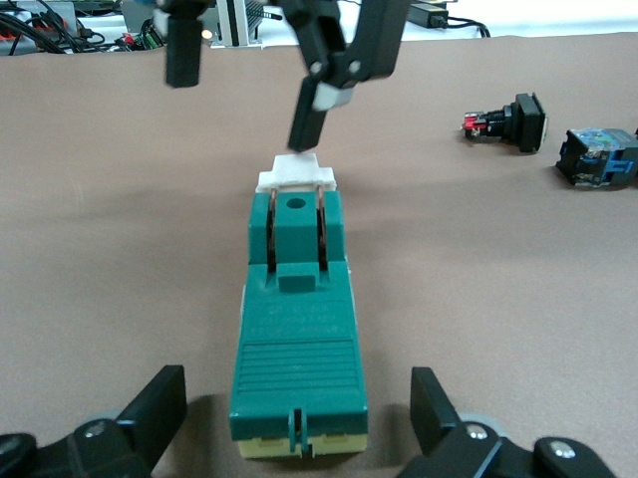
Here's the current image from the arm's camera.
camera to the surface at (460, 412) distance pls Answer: 146 mm
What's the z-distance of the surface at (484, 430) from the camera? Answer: 103 mm
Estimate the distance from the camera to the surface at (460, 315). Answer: 184 mm
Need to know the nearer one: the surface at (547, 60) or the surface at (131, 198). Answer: the surface at (131, 198)
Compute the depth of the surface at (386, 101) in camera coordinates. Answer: 417 mm
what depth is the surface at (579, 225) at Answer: 239 mm
